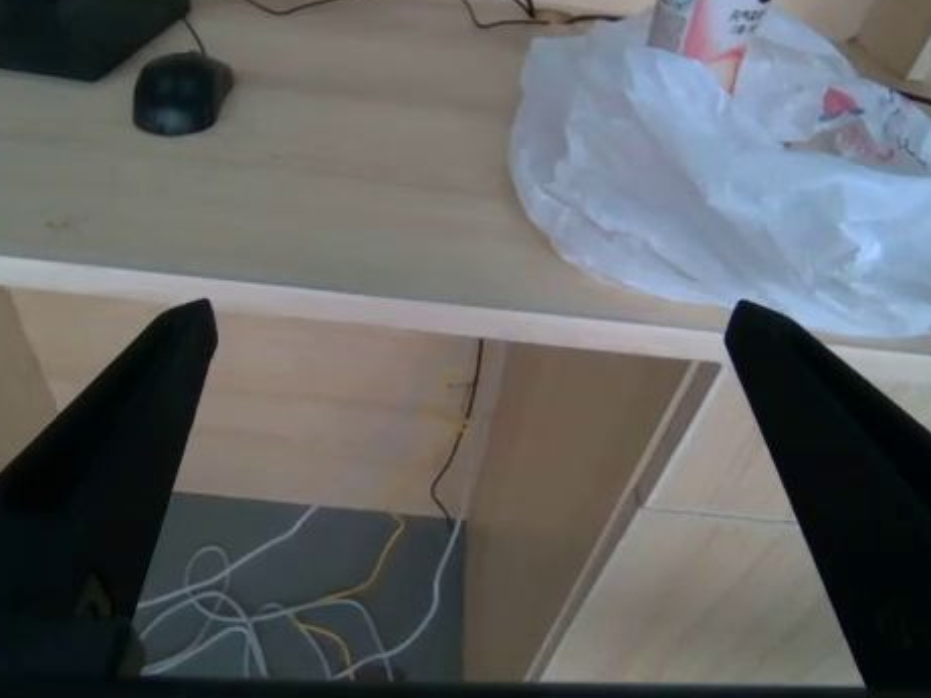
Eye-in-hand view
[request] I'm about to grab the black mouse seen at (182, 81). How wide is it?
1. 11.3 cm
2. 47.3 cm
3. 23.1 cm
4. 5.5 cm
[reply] 4
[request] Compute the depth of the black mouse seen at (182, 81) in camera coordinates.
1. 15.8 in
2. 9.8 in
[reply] 1
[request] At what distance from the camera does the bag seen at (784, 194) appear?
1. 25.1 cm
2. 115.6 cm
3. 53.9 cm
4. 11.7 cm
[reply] 1
